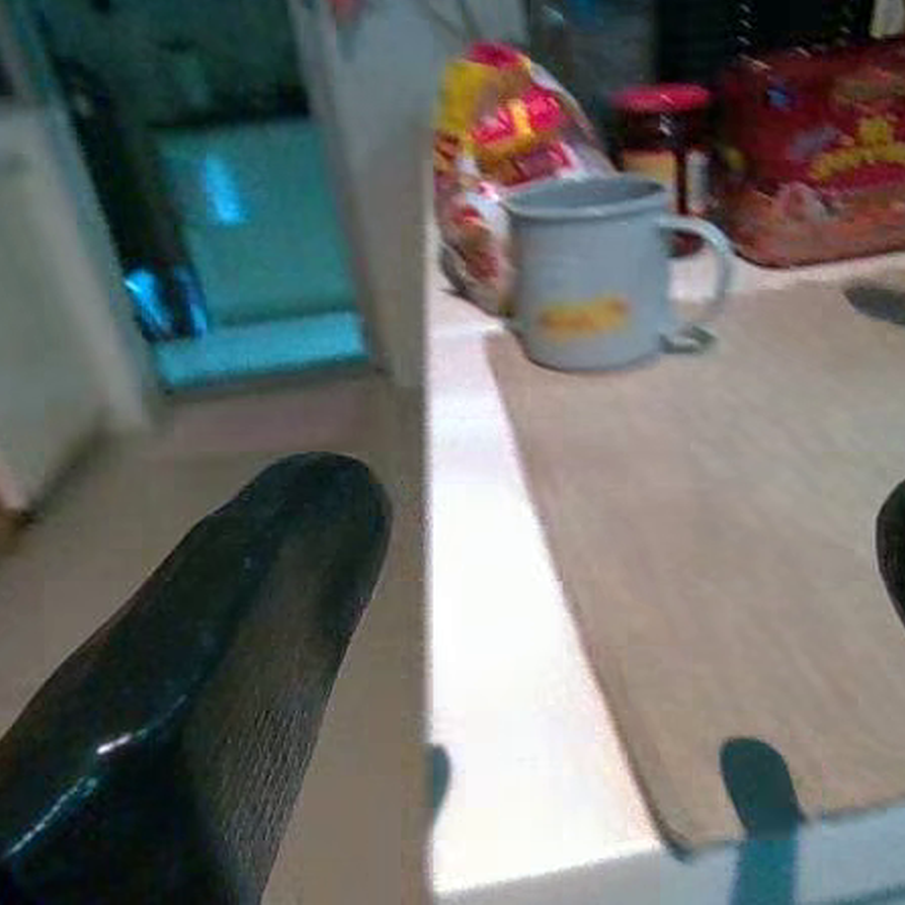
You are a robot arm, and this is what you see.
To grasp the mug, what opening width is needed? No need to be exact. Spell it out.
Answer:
One hundred millimetres.
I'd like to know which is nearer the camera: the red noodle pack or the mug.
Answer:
The mug.
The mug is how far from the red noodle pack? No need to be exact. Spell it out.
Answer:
Two hundred fifteen millimetres.
